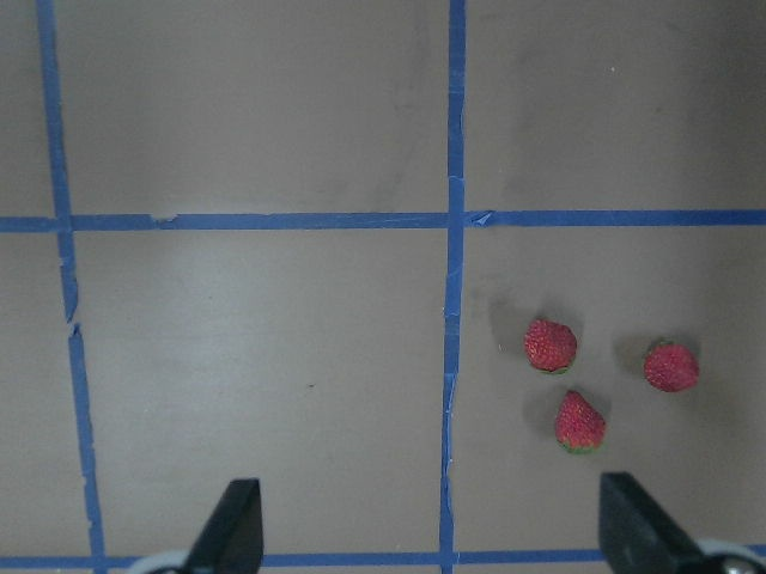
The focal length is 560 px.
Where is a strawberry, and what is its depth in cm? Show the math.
Position in the image: (581, 425)
Edges: (560, 442), (594, 408)
Apparent size = sqrt((594 - 560)**2 + (442 - 408)**2) = 48 px
Physical size ~ 3.1 cm
Distance from the camera = focal length * physical size / apparent size = 560 * 3.1 / 48 = 36.2 cm
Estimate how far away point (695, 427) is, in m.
0.378
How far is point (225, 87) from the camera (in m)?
0.332
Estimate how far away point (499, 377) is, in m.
0.369
